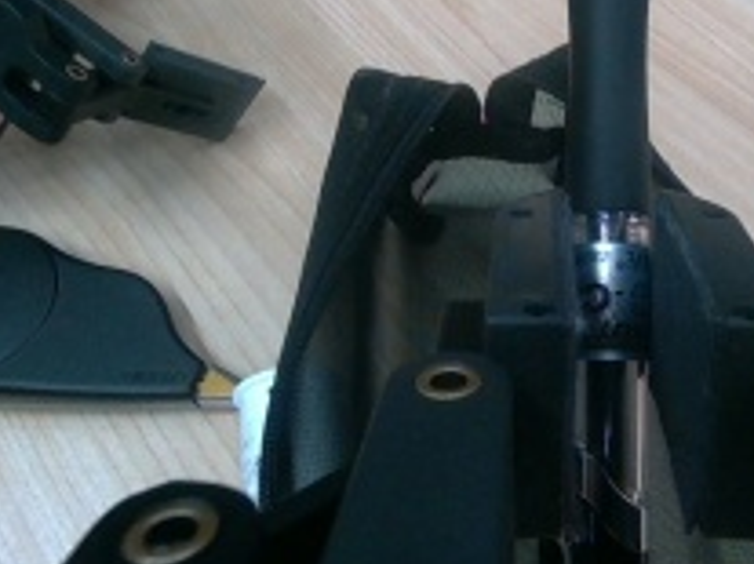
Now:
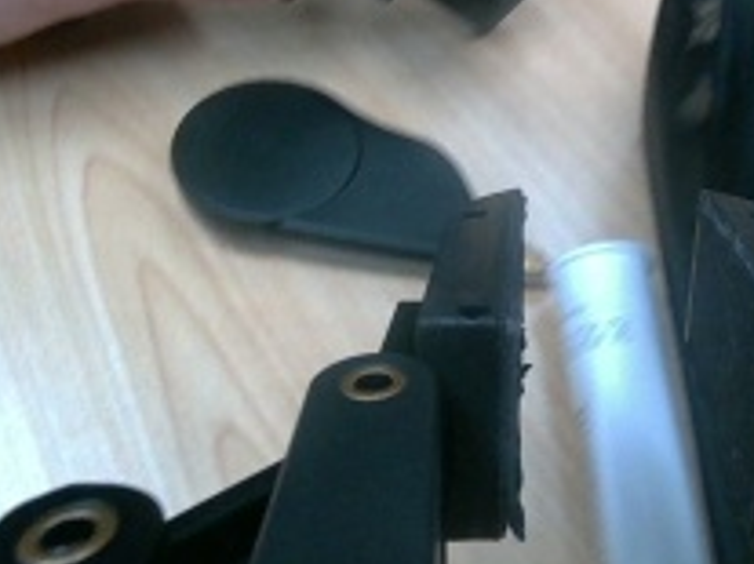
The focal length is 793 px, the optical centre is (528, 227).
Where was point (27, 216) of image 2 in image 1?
out of view
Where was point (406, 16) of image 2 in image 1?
[135, 133]
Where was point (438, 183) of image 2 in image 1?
[140, 317]
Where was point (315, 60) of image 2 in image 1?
[44, 189]
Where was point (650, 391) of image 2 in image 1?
hidden
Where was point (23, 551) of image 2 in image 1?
on the gripper
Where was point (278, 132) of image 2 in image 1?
out of view
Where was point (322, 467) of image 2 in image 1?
on the gripper
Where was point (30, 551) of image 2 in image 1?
on the gripper
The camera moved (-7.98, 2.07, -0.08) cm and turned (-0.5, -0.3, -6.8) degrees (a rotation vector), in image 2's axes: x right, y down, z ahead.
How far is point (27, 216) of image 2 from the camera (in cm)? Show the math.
Same point in image 1: out of view, so can't triangulate
Depth by eye ≈ 20.2 cm
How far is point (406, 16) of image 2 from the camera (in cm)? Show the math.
Same point in image 1: (135, 133)
Lens distortion: small
With the camera's turn undone = (135, 133) rotated by (0.5, 0.3, 6.8) degrees = (154, 81)
Shift in x = 154 - 406 = -252 px
Pixels from centre = 154 - 528 = -374 px
Depth = (focal length × move right - pixels from centre × move ahead) / shift = (793 × (-7.98) - (-374) × (-0.08)) / (-252) = (-6328.14 - 29.92) / (-252) = -6358.06 / (-252) = 25.2 cm
